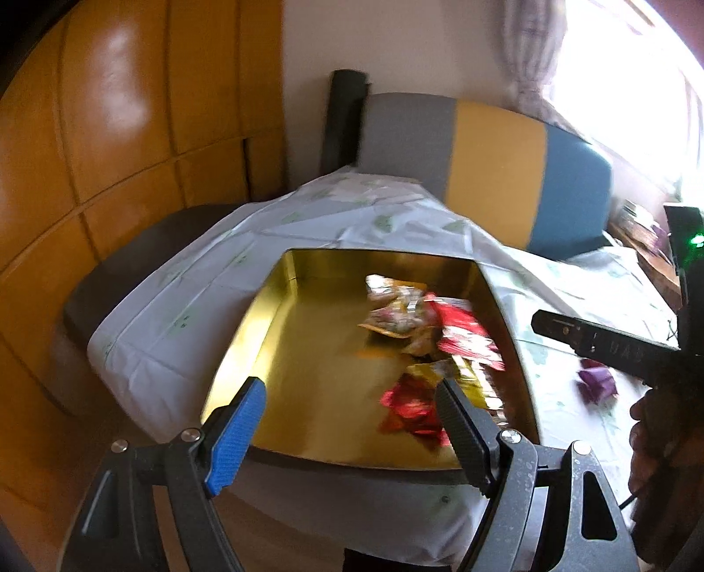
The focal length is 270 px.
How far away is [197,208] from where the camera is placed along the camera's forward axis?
2.299 feet

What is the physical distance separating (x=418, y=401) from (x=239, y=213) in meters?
0.607

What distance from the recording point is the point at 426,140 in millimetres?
867

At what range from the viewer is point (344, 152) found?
3.429ft

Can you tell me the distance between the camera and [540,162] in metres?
0.733

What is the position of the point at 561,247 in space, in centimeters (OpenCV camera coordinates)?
(86.9, -24.3, 84.1)

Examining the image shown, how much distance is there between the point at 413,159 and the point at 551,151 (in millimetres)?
581

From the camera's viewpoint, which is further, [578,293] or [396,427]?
[578,293]

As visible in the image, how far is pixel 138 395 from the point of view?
23.6 centimetres

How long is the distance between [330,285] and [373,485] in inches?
10.58

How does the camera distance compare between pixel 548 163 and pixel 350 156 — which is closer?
pixel 548 163

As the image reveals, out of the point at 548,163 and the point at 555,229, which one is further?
the point at 555,229

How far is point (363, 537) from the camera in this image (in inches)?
5.97

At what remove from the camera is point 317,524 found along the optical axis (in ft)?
0.523

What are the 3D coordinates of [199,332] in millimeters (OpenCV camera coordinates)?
(-196, 34, 312)

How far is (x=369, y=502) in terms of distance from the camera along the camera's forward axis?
6.86 inches

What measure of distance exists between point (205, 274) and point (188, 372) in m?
0.205
